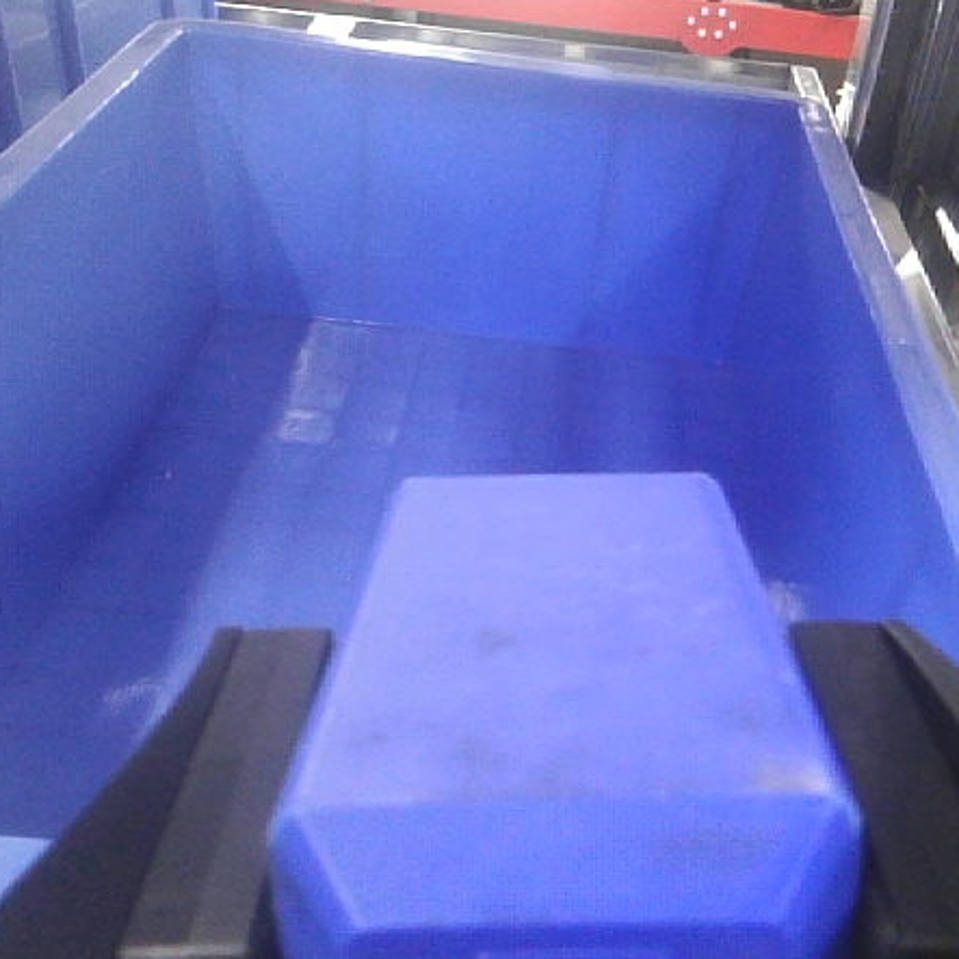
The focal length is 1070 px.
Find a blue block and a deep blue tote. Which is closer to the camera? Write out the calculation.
Blue block: pixel (561, 724), depth ≈ 8.0 cm
Deep blue tote: pixel (908, 356), depth ≈ 37.7 cm
Compare the depths: 8.0 < 37.7
Closer to the camera: blue block
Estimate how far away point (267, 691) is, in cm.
9.5
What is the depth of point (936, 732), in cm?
8.9
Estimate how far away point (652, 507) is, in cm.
11.2
